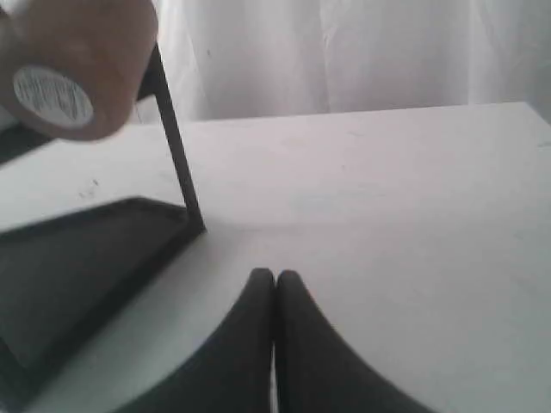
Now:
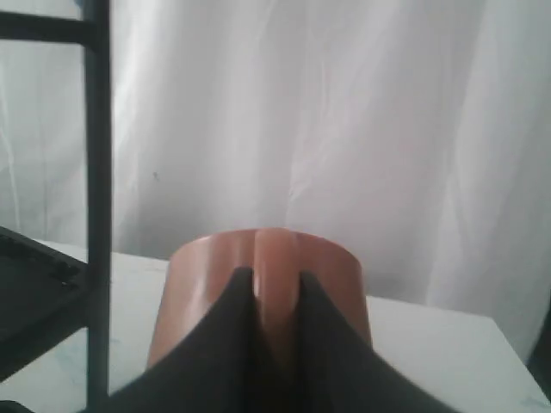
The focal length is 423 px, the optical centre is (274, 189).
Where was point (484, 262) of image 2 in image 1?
[518, 58]
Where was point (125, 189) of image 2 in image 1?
[189, 71]
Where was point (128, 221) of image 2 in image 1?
[198, 99]
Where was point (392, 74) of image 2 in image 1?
out of view
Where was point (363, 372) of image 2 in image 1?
on the gripper
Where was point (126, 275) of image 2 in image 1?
[205, 132]
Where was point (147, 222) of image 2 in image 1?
[213, 96]
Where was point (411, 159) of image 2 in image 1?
out of view
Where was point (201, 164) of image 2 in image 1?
[243, 32]
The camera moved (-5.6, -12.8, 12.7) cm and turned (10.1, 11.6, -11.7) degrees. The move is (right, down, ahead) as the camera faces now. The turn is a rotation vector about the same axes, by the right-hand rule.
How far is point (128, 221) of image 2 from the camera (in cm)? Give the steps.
In image 1: (198, 99)
Lens distortion: small
With the camera's turn undone = (198, 99) rotated by (-10.1, -11.6, 11.7) degrees = (122, 149)
Parallax in y = 149 - 221 = -72 px
Pixels from centre = 149 - 189 = -40 px
Depth = (focal length × move down - pixels from centre × move ahead) / parallax = (423 × (-12.8) - (-40) × 12.7) / (-72) = (-5414.4 - (-508)) / (-72) = -4906.4 / (-72) = 68.1 cm
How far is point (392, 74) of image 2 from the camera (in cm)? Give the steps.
In image 1: out of view, so can't triangulate
Depth ≈ 59.8 cm
